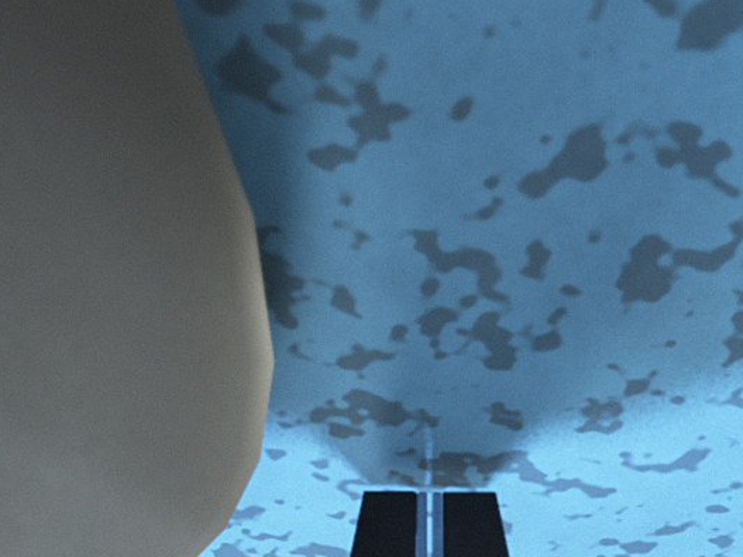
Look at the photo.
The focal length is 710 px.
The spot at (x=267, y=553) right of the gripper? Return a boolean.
false

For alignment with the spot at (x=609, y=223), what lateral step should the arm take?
right 0.021 metres

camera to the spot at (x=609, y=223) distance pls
0.088 metres

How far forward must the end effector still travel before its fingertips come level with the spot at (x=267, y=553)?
0.011 metres

